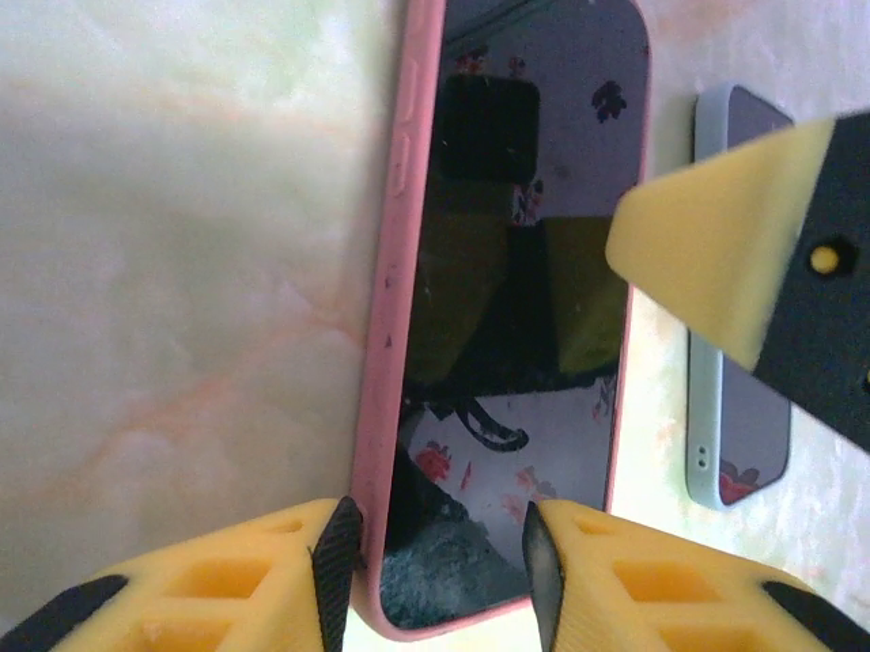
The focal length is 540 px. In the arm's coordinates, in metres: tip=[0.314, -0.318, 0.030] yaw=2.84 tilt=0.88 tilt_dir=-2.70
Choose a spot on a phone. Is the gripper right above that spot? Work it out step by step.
Phone: at (487, 404)
Going straight down, the gripper lands at: (418, 485)
Error right in the image ≈ 0.016 m
Error up in the image ≈ 0.015 m
Image right, in the arm's axes = (cos(yaw), sin(yaw)) = (cos(2.84), sin(2.84)) = (-0.955, 0.297)
Image up, in the arm's axes = (-sin(yaw), cos(yaw)) = (-0.297, -0.955)
Move = error right × image right + error up × image up = 0.016 × (-0.955, 0.297) + 0.015 × (-0.297, -0.955) = (-0.020, -0.010) m
New position = tip + move = (0.314, -0.318) + (-0.020, -0.010) = (0.294, -0.328) m
Distance to move = √((-0.020)² + (-0.010)²) = 0.022 m
Lined up (within 0.02 m)? 0.022 ≥ 0.02, so no
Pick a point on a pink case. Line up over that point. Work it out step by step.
Pink case: at (424, 23)
Going straight down, the gripper lands at: (418, 485)
Error right in the image ≈ -0.004 m
Error up in the image ≈ 0.086 m
Image right, in the arm's axes = (cos(yaw), sin(yaw)) = (cos(2.84), sin(2.84)) = (-0.955, 0.297)
Image up, in the arm's axes = (-sin(yaw), cos(yaw)) = (-0.297, -0.955)
Move = error right × image right + error up × image up = -0.004 × (-0.955, 0.297) + 0.086 × (-0.297, -0.955) = (-0.022, -0.083) m
New position = tip + move = (0.314, -0.318) + (-0.022, -0.083) = (0.292, -0.401) m
Distance to move = √((-0.022)² + (-0.083)²) = 0.086 m
Lined up before moving (within 0.02 m)? 0.086 ≥ 0.02, so no
